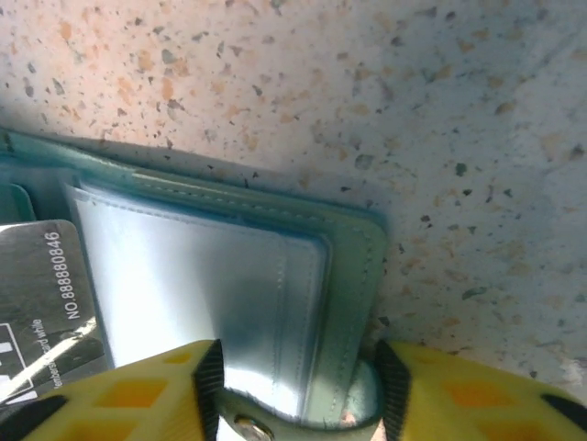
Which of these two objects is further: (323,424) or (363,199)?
(323,424)

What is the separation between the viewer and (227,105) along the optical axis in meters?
0.074

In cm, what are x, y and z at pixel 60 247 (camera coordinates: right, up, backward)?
(-6.1, -0.6, -9.3)

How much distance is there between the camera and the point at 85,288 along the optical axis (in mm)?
99

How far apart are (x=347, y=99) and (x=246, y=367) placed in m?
0.070

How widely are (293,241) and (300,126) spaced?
2.3cm

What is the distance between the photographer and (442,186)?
6.8 cm

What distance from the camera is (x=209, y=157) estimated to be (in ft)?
0.267

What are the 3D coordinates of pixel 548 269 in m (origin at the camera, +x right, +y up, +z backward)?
(0.049, -0.009, -0.069)

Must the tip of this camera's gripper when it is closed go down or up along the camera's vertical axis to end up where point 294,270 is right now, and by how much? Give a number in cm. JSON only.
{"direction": "up", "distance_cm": 2.5}

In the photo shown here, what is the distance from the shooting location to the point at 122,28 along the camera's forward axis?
7.4 centimetres

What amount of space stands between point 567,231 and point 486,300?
0.068ft

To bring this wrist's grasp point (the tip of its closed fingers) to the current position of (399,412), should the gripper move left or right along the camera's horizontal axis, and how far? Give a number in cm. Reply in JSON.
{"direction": "right", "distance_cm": 2.2}

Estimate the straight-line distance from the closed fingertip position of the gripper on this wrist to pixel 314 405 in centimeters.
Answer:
1.5

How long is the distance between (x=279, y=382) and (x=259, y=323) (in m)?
0.019

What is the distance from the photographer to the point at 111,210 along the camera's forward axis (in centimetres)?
8.4

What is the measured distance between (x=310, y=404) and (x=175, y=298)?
0.046m

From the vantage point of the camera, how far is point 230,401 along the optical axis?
81 millimetres

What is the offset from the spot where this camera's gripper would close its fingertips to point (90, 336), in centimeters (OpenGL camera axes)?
(-6.2, 0.1, -1.2)

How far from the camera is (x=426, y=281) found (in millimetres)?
78

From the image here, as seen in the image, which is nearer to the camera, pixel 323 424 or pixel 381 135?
pixel 381 135

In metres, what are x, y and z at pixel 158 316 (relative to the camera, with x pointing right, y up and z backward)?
(-0.037, -0.025, -0.096)

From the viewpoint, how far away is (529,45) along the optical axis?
0.055 m

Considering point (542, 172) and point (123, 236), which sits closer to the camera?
point (542, 172)

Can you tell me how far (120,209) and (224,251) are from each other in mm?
27
